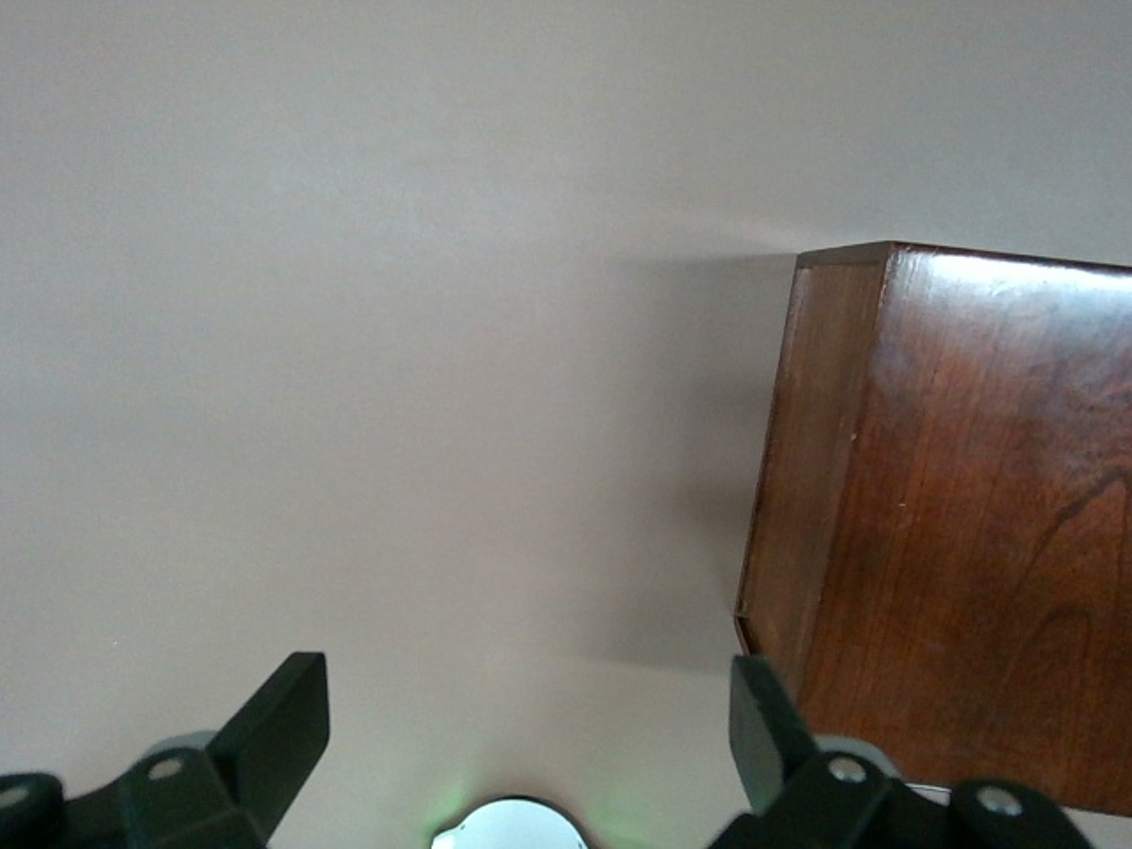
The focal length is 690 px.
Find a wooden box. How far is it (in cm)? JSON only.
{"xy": [956, 533], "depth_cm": 41.3}
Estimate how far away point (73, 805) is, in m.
0.103
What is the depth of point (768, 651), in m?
0.530
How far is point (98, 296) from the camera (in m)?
0.638
